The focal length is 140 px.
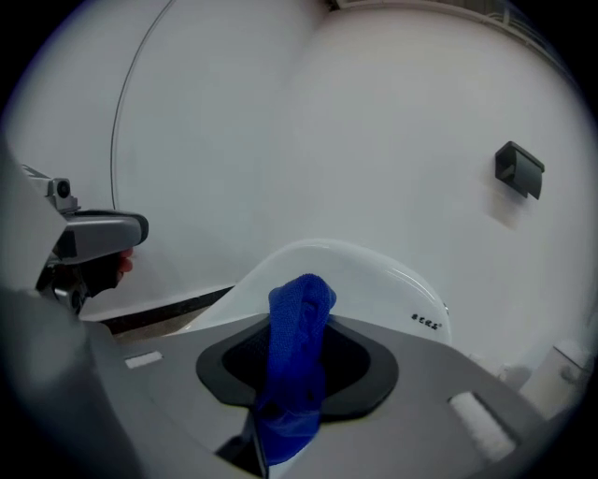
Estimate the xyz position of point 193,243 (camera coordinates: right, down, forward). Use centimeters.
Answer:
(-50.4, 1.6, 58.3)

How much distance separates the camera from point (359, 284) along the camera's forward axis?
0.713 ft

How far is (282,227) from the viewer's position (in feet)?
2.054

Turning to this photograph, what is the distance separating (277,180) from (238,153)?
0.833 ft

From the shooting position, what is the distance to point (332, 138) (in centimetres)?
48.9

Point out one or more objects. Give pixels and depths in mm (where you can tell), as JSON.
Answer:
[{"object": "toilet", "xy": [374, 280], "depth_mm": 208}, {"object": "cloth", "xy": [297, 355]}]

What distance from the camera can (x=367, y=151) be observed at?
0.427 meters

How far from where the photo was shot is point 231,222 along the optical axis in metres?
0.714

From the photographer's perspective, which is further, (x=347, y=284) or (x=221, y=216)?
(x=221, y=216)

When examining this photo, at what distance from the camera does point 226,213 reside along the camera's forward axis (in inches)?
26.73

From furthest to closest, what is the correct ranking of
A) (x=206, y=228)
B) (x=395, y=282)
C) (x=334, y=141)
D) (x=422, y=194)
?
1. (x=206, y=228)
2. (x=334, y=141)
3. (x=422, y=194)
4. (x=395, y=282)

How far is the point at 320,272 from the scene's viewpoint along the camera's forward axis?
0.823 ft

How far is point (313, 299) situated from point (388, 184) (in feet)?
1.575

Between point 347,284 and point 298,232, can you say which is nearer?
point 347,284

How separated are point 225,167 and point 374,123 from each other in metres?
0.665

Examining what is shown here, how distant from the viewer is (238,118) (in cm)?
53.1

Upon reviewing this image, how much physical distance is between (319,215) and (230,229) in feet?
1.601

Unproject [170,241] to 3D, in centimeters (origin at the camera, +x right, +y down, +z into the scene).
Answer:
(-56.1, 0.6, 48.9)
